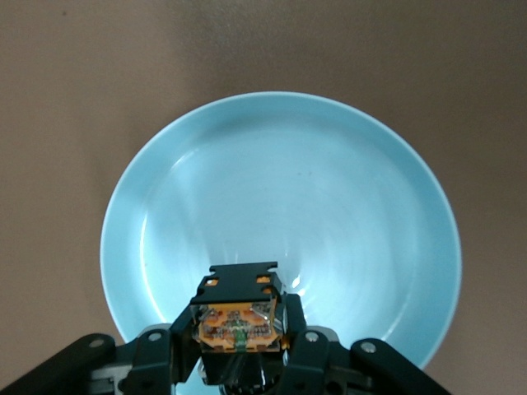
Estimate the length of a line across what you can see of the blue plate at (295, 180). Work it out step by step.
Actual span ~ 17.6 cm
Opposite edges: (108, 208), (458, 238)
Apparent span = sqrt((458 - 108)**2 + (238 - 208)**2) = 351 px
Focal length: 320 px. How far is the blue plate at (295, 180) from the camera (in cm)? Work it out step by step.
Distance = focal length * actual span / apparent span = 320 * 17.6 / 351 = 16.0 cm
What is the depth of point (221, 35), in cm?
16.4
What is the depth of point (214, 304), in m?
0.119
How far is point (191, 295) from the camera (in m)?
0.185
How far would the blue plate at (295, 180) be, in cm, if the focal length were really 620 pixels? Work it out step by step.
Distance = focal length * actual span / apparent span = 620 * 17.6 / 351 = 31.1 cm
